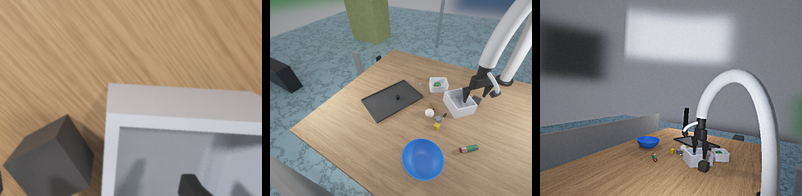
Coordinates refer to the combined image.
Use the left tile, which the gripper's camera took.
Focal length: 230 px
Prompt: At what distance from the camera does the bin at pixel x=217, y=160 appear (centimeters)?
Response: 18.8 centimeters

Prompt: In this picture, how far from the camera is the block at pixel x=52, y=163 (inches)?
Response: 5.3 inches

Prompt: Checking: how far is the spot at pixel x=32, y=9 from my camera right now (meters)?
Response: 0.146 meters

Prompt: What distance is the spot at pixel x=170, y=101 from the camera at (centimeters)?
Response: 13.2 centimeters

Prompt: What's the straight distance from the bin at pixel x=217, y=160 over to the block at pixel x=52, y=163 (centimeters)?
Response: 12.8 centimeters

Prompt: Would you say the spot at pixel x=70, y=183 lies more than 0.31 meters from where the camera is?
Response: no

